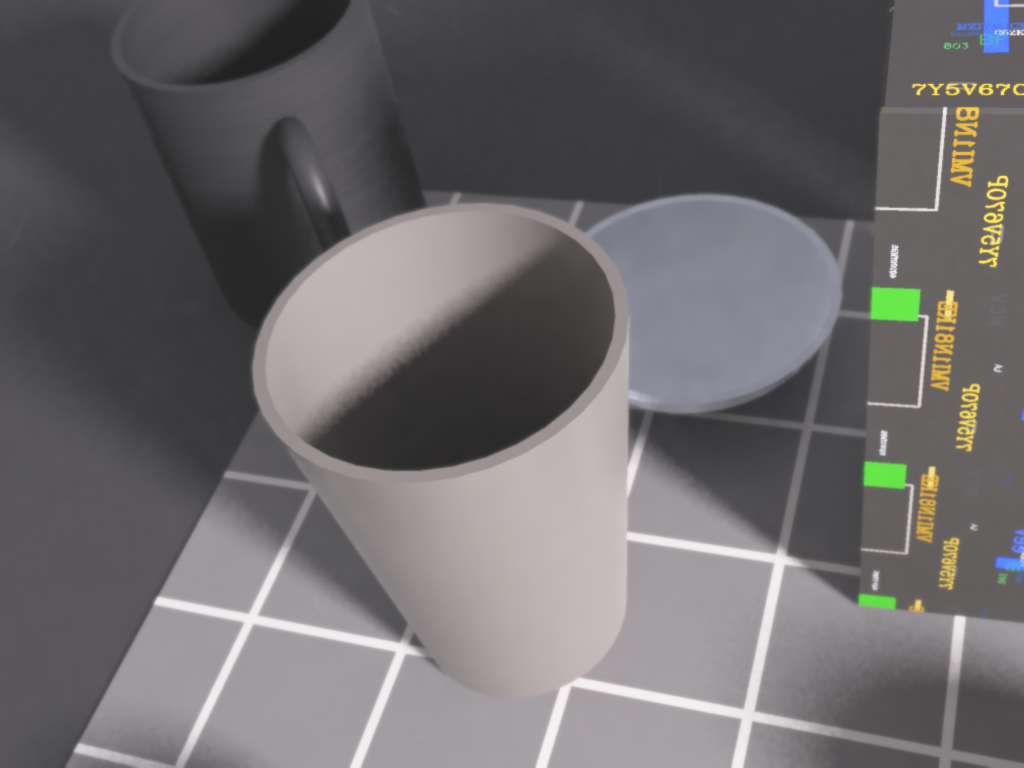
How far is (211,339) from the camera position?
47.1cm

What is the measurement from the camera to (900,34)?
0.246 meters

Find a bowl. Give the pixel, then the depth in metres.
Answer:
(718, 298), 0.434 metres

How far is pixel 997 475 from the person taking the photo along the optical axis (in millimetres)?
300

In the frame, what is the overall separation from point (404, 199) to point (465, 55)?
13.9 cm

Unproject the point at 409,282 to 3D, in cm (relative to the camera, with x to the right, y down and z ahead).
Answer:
(-2.6, -2.5, 32.8)

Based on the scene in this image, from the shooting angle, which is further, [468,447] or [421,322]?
[468,447]

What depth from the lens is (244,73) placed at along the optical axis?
1.537 feet

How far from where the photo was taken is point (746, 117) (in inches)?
19.79

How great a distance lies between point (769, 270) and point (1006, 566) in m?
0.140

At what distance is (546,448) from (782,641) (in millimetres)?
121

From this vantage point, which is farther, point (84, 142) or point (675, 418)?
point (84, 142)

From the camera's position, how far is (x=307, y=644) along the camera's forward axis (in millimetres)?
376

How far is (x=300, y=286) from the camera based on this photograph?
0.308 meters

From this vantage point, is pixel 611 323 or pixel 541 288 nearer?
pixel 611 323

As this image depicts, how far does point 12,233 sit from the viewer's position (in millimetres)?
535

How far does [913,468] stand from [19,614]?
0.883 ft

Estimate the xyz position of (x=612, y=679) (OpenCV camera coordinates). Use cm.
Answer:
(2.7, 7.9, 35.2)
